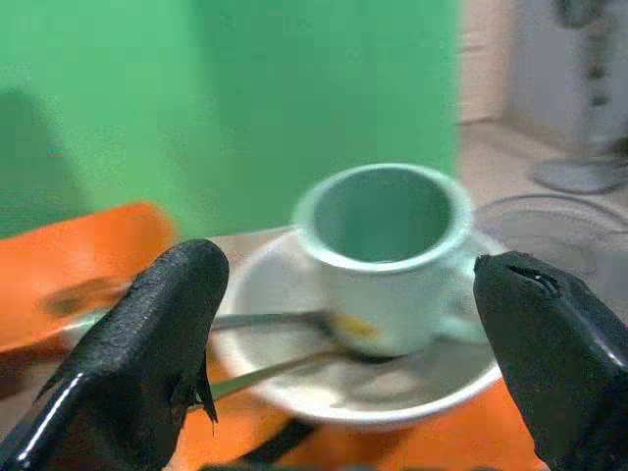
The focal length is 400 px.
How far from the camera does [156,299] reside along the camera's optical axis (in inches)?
2.71

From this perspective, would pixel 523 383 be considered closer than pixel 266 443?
Yes

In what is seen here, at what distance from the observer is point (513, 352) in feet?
0.271

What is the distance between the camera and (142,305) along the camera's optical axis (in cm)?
6.7

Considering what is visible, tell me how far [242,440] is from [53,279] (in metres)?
0.267

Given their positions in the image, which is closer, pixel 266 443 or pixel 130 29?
pixel 266 443

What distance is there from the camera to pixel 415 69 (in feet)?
1.165

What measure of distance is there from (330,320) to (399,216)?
71mm

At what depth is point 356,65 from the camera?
1.145 feet

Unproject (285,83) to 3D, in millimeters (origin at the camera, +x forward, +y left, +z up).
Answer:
(351, 28, 132)

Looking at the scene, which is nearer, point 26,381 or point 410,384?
point 410,384

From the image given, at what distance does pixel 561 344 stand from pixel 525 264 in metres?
0.022

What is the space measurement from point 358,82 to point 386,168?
16.7cm

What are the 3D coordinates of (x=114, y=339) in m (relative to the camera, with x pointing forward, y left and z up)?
(0.060, 0.031, -0.016)

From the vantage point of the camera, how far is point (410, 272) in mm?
170

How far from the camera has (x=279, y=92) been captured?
354 mm

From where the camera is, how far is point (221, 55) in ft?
1.101

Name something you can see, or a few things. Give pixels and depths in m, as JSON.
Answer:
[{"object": "white bowl", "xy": [392, 388], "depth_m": 0.207}]
